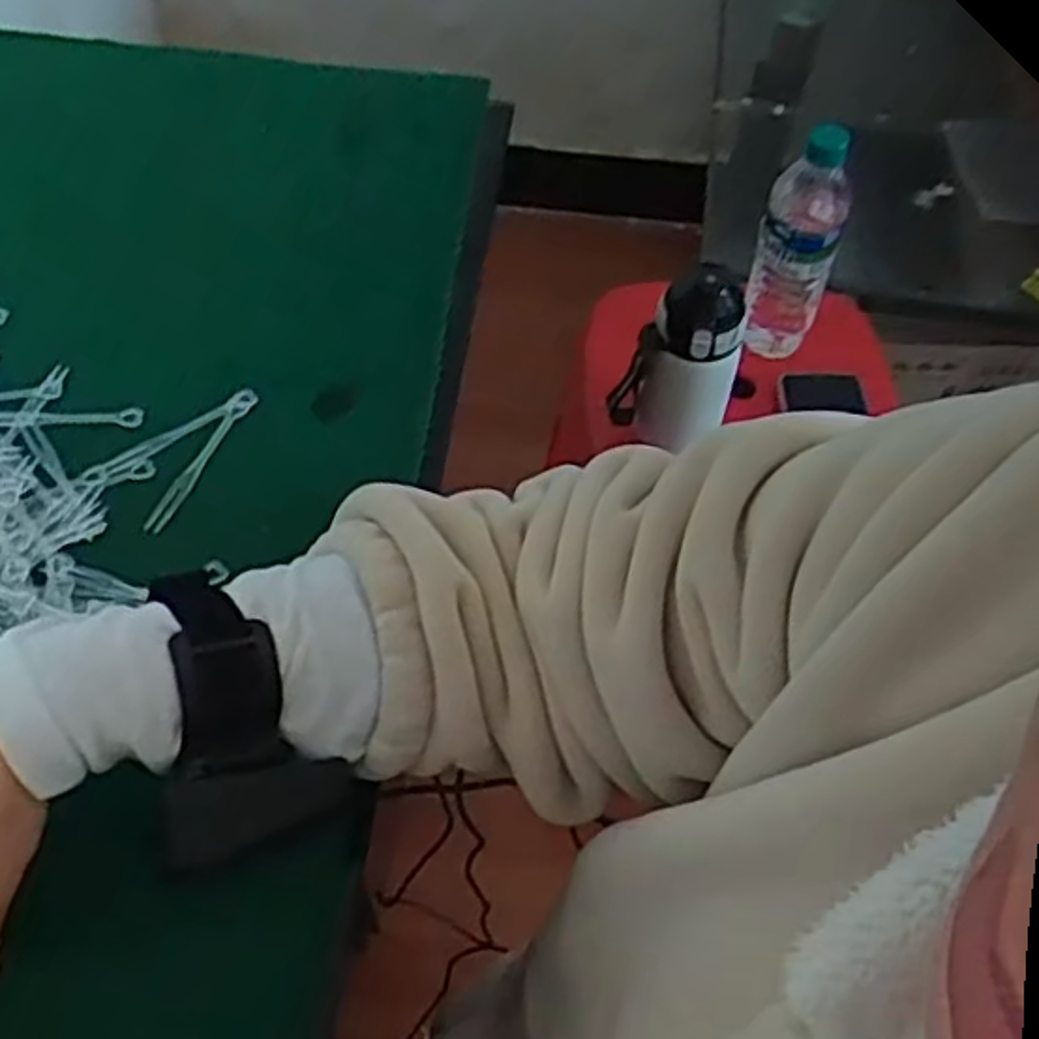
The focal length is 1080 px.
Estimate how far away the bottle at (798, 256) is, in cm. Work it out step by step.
Edges: (833, 124), (761, 357)
Real size ≈ 21.0 cm
Size in the image = sqrt((833 - 761)^2 + (357 - 124)^2) = 244 px
Distance = focal length * real size / size in the image = 1080 * 21.0 / 244 = 93.0 cm
